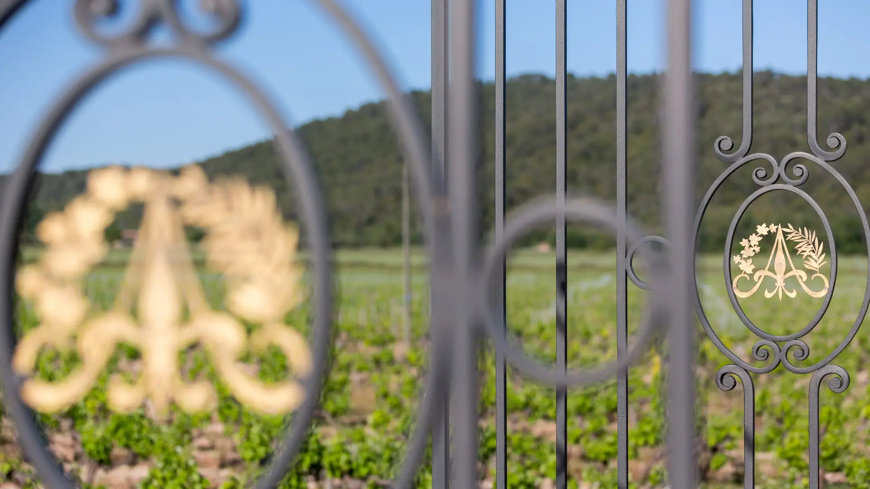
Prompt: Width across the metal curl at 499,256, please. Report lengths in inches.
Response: 6 inches

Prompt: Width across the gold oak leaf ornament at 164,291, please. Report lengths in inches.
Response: 9 inches

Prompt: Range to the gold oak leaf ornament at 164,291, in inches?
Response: 33 inches

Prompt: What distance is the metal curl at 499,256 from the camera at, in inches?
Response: 35 inches

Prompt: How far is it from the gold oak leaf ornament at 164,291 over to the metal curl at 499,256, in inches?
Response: 11 inches

